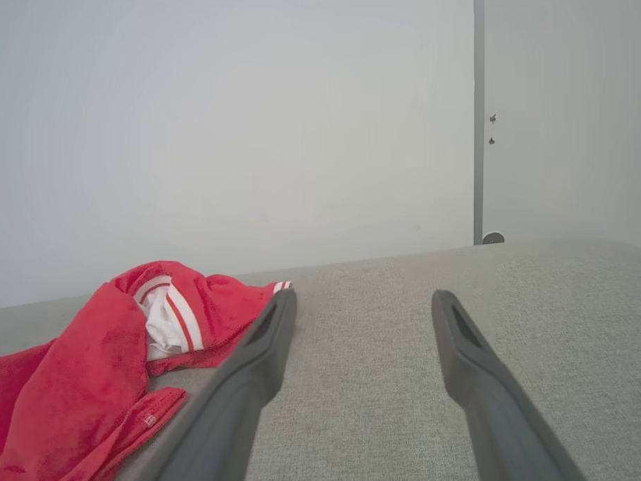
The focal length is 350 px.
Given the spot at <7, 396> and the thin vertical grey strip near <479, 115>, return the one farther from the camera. The more distant is the thin vertical grey strip near <479, 115>.
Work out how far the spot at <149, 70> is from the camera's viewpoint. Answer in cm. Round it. About 59 centimetres.
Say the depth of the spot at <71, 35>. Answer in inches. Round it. Roughly 23 inches.
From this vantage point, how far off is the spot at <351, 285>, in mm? 386 millimetres.
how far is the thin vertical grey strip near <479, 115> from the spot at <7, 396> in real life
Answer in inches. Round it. They're about 27 inches apart.
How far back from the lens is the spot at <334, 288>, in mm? It's roughly 387 millimetres from the lens.
